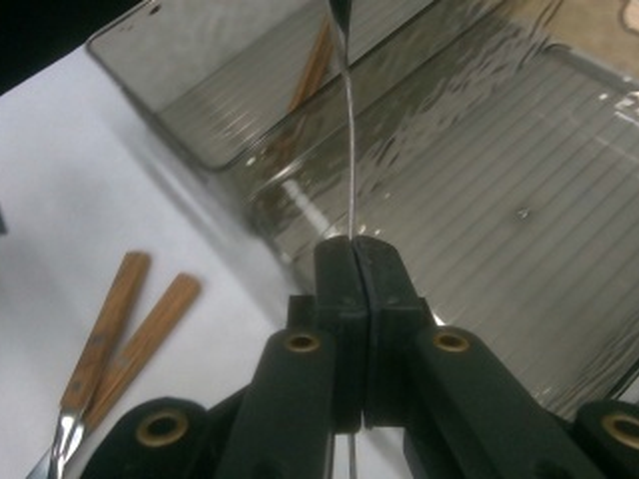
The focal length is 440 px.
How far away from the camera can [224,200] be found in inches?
10.11

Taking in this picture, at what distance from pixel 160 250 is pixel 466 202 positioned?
198 mm

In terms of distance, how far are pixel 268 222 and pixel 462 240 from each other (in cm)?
11.6

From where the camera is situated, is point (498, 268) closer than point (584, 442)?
No

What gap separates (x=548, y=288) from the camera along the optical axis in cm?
23.7

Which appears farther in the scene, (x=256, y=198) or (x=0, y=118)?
(x=0, y=118)

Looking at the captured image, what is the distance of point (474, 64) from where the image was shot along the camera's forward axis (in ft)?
0.873

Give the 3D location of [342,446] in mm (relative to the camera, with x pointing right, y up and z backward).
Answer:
(12, -104, -218)

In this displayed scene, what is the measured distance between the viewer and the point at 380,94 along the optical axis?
9.41 inches

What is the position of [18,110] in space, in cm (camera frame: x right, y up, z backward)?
(-25.8, 11.1, -36.5)

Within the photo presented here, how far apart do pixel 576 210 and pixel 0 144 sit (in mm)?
426

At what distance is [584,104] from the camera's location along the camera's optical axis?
285 mm

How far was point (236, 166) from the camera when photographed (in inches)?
8.32

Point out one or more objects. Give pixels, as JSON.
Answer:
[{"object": "handle", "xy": [350, 150]}]

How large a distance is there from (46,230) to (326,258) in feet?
0.946

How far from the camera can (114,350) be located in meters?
0.255

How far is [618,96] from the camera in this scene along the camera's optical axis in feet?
0.932

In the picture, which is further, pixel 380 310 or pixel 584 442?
pixel 380 310
